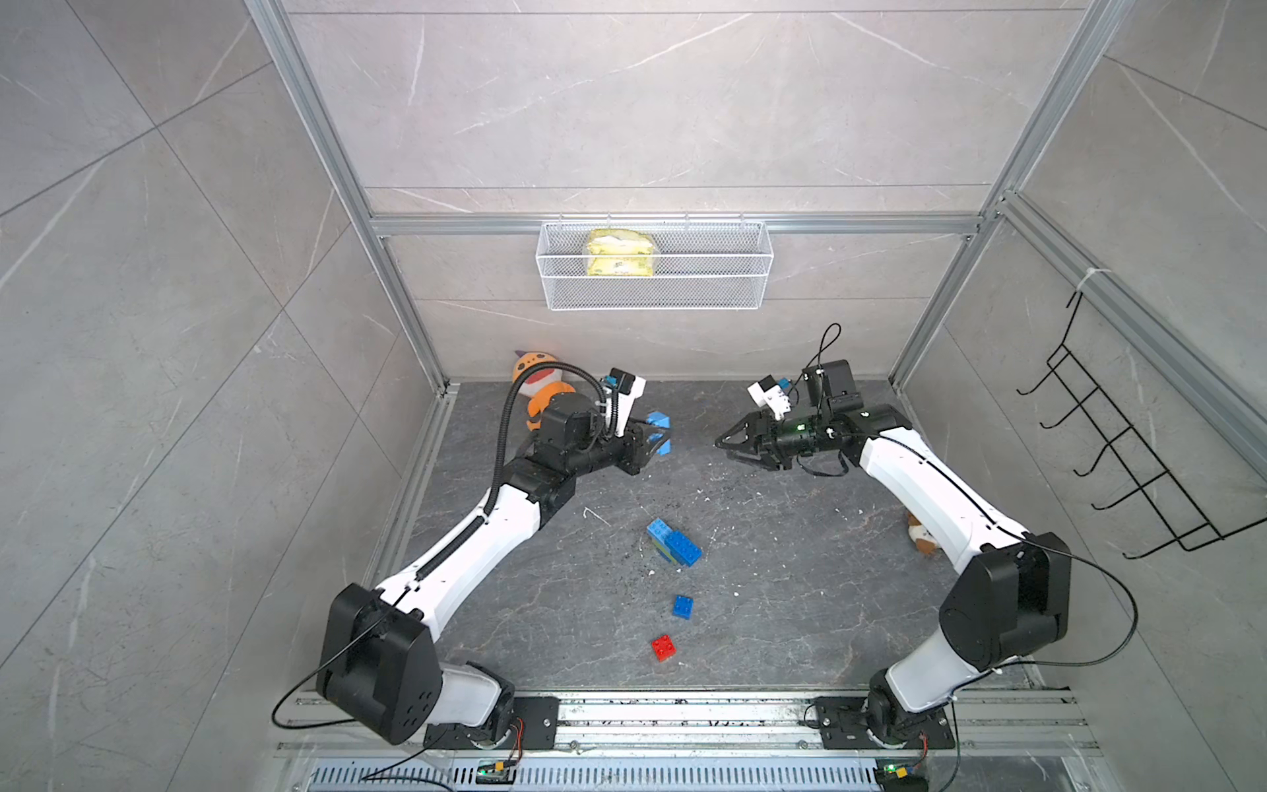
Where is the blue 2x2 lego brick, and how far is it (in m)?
(683, 607), 0.849 m
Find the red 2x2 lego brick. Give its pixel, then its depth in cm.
(664, 647), 81.2 cm
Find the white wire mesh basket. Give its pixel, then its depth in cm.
(608, 266), 88.3 cm
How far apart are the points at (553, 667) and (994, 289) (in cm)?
108.5
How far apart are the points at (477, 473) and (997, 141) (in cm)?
117.5
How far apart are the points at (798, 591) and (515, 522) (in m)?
0.592
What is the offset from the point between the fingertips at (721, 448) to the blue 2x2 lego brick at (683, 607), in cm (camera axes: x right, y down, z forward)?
-5.9, 28.4, 5.2
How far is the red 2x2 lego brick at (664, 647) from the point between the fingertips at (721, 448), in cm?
35.0
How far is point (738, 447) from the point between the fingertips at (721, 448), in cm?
5.8
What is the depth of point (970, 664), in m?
0.480
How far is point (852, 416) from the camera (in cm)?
61.5
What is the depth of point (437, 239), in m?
0.979
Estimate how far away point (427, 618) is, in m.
0.432
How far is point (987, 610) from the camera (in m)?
0.445
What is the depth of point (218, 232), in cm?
63.3
